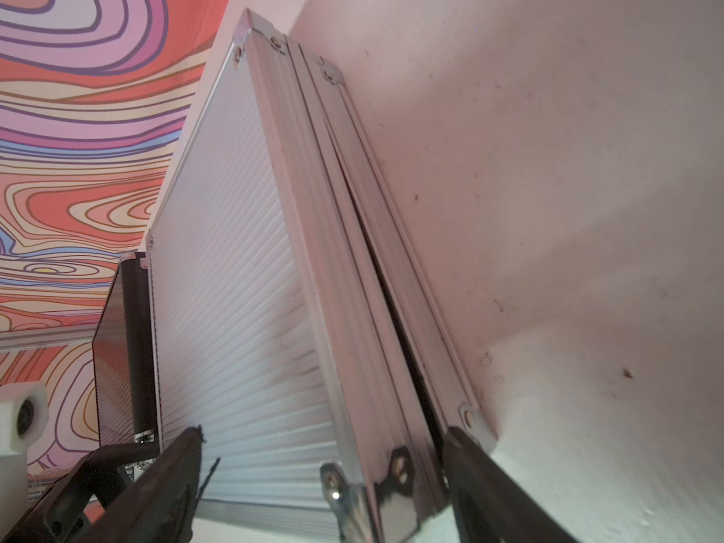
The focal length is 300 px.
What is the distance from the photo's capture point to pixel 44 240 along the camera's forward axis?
1.499 feet

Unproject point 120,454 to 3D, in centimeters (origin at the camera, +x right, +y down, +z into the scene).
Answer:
(-19.2, 13.6, 21.6)

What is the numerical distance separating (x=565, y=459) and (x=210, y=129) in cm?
22.7

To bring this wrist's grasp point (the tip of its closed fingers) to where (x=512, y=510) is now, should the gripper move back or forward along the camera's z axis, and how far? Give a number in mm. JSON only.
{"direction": "back", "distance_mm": 24}

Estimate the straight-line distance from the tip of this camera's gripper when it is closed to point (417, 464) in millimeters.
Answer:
30

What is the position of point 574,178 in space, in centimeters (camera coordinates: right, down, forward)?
(7.5, -3.1, 12.0)

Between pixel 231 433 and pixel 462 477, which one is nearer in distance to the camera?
pixel 462 477

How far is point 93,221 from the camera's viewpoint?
468mm

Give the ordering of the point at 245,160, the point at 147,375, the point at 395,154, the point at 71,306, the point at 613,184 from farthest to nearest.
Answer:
the point at 71,306
the point at 147,375
the point at 395,154
the point at 245,160
the point at 613,184

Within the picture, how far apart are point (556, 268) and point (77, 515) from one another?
0.304 m

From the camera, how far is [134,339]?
0.971ft

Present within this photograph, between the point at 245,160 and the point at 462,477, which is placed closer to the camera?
the point at 462,477

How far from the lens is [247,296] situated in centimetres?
14.3

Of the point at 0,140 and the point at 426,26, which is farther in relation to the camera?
the point at 0,140

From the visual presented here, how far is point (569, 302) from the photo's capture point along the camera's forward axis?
0.122m

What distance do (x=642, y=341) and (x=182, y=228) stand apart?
24.6 centimetres

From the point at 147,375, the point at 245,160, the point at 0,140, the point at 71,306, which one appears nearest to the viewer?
the point at 245,160

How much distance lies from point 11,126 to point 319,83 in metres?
0.432

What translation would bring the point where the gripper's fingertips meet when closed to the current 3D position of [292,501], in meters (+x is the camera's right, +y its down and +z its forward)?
(-0.016, 0.038, 0.028)

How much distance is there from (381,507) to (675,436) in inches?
3.62

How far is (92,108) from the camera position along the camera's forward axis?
0.336 m

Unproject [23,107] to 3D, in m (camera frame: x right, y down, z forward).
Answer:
(-0.395, -0.180, 0.302)

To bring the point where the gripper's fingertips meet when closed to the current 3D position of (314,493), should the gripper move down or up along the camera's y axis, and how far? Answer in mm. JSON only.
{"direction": "down", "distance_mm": 27}

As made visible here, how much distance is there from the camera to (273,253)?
0.421 feet

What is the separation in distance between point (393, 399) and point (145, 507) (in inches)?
2.82

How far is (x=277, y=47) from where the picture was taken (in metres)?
0.151

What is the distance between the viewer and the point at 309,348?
0.359 ft
